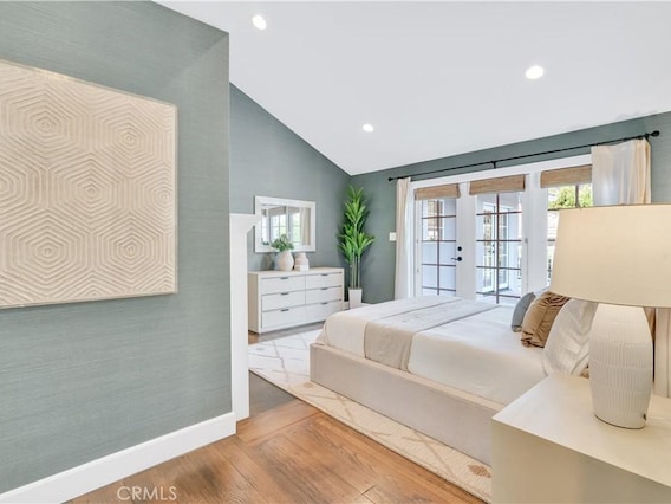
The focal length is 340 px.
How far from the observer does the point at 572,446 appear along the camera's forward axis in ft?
3.39

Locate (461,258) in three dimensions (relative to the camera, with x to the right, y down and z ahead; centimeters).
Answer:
(167, 9, 448)

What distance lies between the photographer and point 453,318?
8.12ft

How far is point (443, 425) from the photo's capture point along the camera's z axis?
6.29 feet

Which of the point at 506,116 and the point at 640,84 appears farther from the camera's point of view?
the point at 506,116

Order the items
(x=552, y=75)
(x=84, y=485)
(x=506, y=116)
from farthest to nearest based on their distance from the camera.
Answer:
(x=506, y=116) → (x=552, y=75) → (x=84, y=485)

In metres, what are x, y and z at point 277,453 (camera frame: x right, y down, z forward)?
(-0.32, 1.11, 1.86)

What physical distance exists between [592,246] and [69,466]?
2.32m

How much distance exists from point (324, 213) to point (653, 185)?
3.83 meters

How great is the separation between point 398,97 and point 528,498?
341 cm

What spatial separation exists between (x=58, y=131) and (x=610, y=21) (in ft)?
10.7

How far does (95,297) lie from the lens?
1.56m

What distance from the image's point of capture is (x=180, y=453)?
6.01ft

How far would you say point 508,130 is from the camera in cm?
368

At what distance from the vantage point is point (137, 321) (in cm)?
172

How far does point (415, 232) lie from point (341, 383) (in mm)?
2960

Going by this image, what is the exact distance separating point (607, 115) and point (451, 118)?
1381 mm

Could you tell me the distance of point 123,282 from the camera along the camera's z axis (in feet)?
5.38

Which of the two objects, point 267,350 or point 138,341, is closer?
point 138,341

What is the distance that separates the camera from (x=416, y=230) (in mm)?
4939

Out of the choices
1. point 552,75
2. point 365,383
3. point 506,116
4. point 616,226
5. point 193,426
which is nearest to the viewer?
point 616,226

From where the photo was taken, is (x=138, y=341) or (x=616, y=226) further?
(x=138, y=341)

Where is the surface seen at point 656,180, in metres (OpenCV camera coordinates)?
(2.88, -0.64, 3.04)
